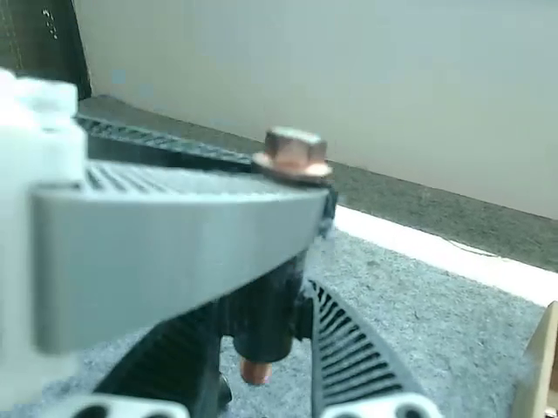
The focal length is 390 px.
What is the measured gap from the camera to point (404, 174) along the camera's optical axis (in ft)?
1.599

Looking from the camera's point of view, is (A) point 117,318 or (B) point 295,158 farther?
(B) point 295,158

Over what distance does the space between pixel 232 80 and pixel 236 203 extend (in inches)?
20.62

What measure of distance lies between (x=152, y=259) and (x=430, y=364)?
0.247 m

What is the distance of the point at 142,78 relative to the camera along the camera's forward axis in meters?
0.643

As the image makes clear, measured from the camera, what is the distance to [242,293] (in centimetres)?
10.9

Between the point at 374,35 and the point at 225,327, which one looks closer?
the point at 225,327

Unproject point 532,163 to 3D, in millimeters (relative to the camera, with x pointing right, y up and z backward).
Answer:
(253, 48, -411)

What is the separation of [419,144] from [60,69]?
607 millimetres

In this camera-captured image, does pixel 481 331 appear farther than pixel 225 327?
Yes

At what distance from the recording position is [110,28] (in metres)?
0.630

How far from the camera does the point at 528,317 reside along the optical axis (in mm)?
297

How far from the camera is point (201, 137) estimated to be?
577 mm

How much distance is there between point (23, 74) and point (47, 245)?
74.8 cm

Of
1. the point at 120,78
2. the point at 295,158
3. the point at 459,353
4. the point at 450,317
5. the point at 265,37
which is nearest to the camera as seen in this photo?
the point at 295,158

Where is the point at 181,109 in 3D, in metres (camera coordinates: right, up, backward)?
(-0.171, 0.160, -0.628)

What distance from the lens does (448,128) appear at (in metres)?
0.437

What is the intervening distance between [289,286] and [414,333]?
20.5cm

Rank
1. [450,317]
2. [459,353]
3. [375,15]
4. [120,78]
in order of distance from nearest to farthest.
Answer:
[459,353] < [450,317] < [375,15] < [120,78]

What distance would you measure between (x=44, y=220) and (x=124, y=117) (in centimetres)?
64.4

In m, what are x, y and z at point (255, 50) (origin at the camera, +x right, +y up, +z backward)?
(-0.043, 0.208, -0.515)

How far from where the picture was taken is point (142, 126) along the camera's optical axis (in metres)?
0.602

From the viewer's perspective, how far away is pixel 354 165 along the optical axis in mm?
515
